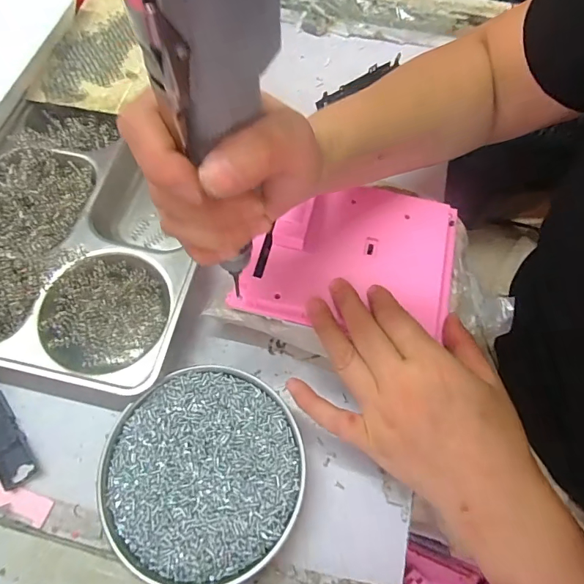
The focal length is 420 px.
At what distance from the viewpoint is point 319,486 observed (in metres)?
0.31

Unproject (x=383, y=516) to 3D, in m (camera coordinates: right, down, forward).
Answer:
(0.065, 0.158, 0.308)

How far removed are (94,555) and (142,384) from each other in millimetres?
110

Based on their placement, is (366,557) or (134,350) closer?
(366,557)

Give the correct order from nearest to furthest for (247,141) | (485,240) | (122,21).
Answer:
(247,141), (122,21), (485,240)

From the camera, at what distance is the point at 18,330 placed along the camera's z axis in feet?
1.03

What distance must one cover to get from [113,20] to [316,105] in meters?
0.24

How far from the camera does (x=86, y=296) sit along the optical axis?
1.096 ft

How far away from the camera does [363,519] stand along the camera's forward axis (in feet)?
1.01

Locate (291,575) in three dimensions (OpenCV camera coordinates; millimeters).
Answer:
(-1, 188, 290)

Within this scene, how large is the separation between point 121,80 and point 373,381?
37.6 cm

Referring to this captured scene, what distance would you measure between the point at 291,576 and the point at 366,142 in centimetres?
28.7

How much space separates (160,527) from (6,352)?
16.7cm

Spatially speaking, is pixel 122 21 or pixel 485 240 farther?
pixel 485 240

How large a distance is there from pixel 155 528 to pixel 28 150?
33.2 centimetres

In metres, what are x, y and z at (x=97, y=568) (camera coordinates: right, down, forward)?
(-0.126, 0.177, 0.278)

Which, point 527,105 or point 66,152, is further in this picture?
point 66,152

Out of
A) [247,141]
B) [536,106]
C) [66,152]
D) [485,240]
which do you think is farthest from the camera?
[485,240]

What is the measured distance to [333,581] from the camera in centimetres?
29.1

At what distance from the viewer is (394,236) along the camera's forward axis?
337 mm

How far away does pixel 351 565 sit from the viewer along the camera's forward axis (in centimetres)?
29.6

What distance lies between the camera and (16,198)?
13.91 inches

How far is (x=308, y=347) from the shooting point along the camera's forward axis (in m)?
0.32
